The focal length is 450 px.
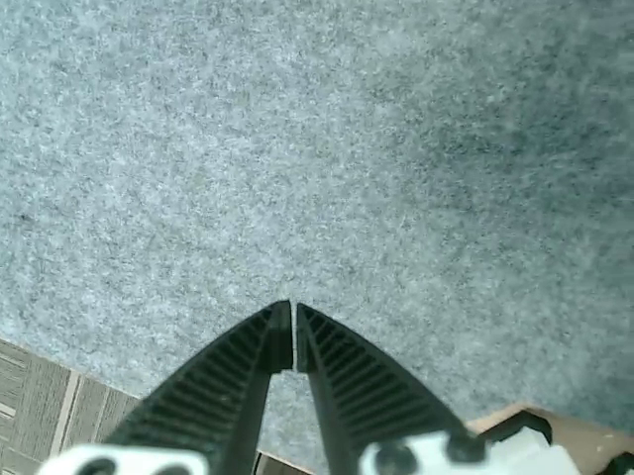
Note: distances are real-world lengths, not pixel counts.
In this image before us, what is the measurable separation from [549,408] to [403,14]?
0.632 ft

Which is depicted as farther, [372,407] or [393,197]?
[393,197]

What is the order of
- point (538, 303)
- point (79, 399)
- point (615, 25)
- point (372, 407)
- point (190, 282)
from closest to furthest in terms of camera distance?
point (372, 407) → point (615, 25) → point (538, 303) → point (190, 282) → point (79, 399)

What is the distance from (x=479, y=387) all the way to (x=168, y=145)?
0.631 ft

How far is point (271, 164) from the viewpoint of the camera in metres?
0.21

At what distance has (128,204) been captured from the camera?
22.9cm

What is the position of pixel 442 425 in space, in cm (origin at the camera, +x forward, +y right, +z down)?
(8.2, 2.3, 3.4)

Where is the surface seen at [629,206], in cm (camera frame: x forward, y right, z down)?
(19.4, 13.6, -1.4)

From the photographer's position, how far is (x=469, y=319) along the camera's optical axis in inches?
8.47

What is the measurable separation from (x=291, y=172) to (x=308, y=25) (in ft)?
0.21

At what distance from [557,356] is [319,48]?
0.18m

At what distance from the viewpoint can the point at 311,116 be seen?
205 millimetres

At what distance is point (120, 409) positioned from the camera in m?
1.05

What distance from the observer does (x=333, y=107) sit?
0.20 metres

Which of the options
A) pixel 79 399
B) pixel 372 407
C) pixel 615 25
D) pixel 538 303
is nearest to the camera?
pixel 372 407

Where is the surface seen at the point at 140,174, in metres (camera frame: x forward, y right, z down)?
(0.224, -0.088, -0.032)

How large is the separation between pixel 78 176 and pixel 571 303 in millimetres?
247

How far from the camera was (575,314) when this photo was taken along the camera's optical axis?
20.6cm

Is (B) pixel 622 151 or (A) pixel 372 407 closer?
(A) pixel 372 407

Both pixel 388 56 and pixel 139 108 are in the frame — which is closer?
pixel 388 56

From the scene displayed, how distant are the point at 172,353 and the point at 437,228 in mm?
156

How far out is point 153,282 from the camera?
0.778 ft

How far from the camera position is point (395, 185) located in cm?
20.7
